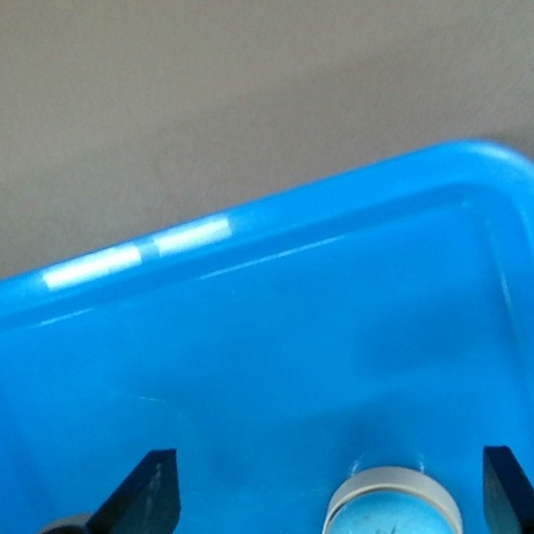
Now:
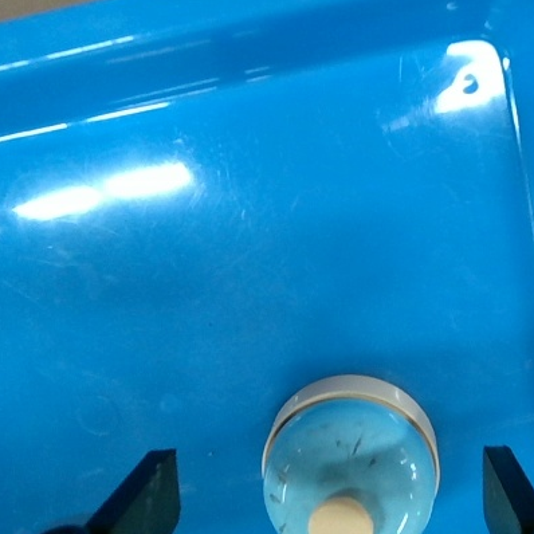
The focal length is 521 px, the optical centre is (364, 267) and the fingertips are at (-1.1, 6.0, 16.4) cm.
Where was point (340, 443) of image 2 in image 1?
[379, 531]
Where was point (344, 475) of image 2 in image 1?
out of view
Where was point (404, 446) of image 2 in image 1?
[429, 528]
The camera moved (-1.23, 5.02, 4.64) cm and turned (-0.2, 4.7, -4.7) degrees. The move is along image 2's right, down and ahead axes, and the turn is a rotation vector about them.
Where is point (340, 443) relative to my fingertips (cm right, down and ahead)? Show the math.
Same point in image 1: (379, 531)
Lens distortion: small
Without the rotation = (379, 531) rotated by (0.2, -4.7, 4.7) degrees = (315, 528)
Disparity in y = 528 - 443 = 85 px
Pixels from centre = 528 - 267 = 261 px
Depth = (focal length × move down - pixels from centre × move ahead) / disparity = (521 × 5.02 - 261 × 4.64) / 85 = (2615.42 - 1211.04) / 85 = 1404.38 / 85 = 16.5 cm
Right of the camera = (x - centre x) × depth / focal length = (340 - 364) × 16.5 / 521 = -0.8 cm
Down from the camera = (y - centre y) × depth / focal length = (443 - 267) × 16.5 / 521 = 5.6 cm
Offset = (right, down, depth) - fingertips = (-0.8, 5.6, 16.5) - (-1.1, 6.0, 16.4) = (0.3, -0.4, 0.1) cm
Between the fingers? yes
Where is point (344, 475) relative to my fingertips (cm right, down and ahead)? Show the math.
Same point in image 1: out of view, so can't triangulate
Depth by eye ≈ 16.1 cm
Right of the camera = (x - centre x) × depth / focal length = (344 - 364) × 16.1 / 521 = -0.6 cm
Down from the camera = (y - centre y) × depth / focal length = (475 - 267) × 16.1 / 521 = 6.4 cm
Offset = (right, down, depth) - fingertips = (-0.6, 6.4, 16.1) - (-1.1, 6.0, 16.4) = (0.5, 0.4, -0.3) cm
Between the fingers? yes
